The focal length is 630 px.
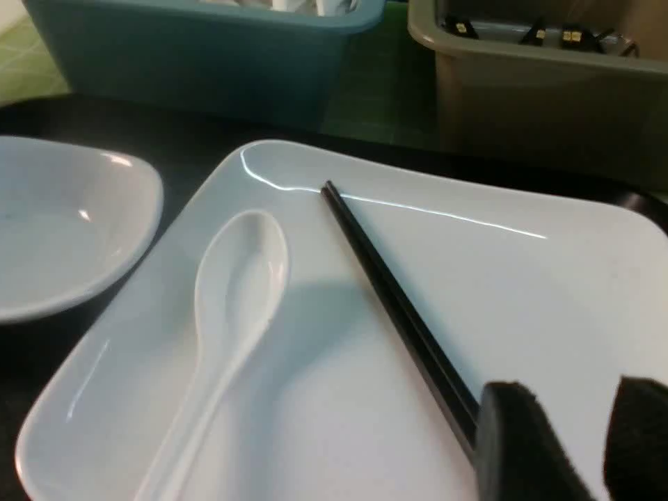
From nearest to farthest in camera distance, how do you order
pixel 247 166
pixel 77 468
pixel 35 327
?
pixel 77 468 → pixel 35 327 → pixel 247 166

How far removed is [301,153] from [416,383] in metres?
0.160

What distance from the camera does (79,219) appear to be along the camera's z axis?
0.326 m

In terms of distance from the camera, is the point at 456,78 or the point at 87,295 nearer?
the point at 87,295

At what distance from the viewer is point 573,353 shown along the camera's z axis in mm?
289

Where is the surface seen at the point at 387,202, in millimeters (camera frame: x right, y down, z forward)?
(31, -28, 362)

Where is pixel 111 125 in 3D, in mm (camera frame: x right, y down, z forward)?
(-143, -80, 412)

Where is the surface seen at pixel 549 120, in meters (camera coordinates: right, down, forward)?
(0.121, -0.074, 0.357)

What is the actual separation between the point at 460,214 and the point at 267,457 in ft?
0.597

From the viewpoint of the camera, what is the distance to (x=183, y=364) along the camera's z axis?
27.2cm

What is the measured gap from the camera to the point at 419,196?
36.3cm

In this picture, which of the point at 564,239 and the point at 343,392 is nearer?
the point at 343,392

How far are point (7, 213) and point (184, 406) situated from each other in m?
0.157

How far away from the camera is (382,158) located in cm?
39.2

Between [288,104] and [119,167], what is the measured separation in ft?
0.386

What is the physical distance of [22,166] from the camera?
336mm

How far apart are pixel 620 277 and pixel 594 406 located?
85 millimetres

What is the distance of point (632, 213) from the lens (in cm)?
34.9

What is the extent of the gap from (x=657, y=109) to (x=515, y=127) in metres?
0.073

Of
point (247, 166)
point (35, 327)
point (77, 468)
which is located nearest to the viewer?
point (77, 468)

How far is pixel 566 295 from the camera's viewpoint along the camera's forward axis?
0.317 m

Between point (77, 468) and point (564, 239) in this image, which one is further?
point (564, 239)

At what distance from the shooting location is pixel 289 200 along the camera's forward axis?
35.6cm
